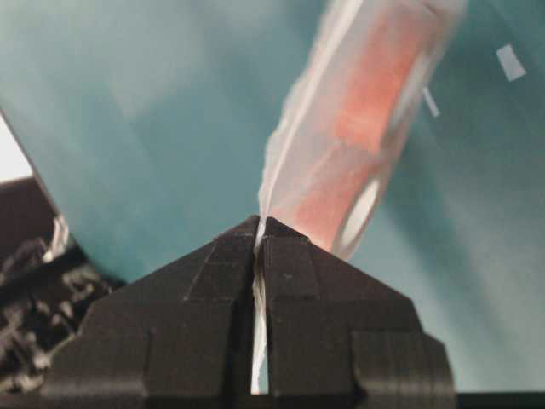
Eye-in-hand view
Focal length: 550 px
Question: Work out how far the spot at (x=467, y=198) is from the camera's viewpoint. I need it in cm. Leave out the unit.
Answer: 32.8

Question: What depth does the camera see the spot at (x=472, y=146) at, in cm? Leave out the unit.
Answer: 31.7

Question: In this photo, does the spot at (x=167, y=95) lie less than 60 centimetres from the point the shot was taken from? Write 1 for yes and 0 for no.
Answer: 1

